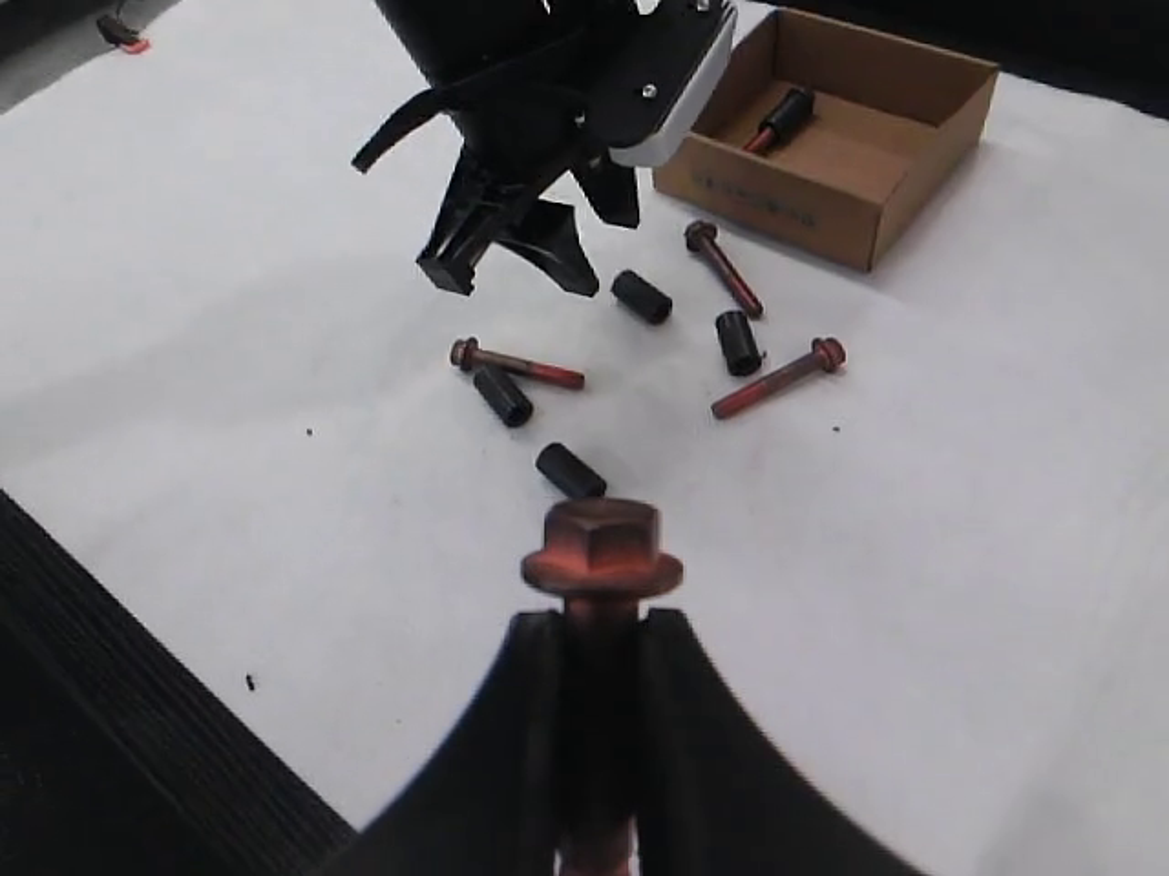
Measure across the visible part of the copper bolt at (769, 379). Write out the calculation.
True span ≈ 7.1 cm
Edge pixels: (715, 403), (842, 348)
Span in the image = √((842 - 715)² + (403 - 348)²) = 138 px
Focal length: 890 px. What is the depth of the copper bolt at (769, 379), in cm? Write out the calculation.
Depth = focal length × true span / span in the image = 890 × 7.1 / 138 = 45.8 cm
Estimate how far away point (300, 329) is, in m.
0.519
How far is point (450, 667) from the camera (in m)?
0.387
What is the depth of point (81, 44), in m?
0.787
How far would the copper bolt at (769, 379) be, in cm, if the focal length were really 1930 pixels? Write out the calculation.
Depth = focal length × true span / span in the image = 1930 × 7.1 / 138 = 99.3 cm
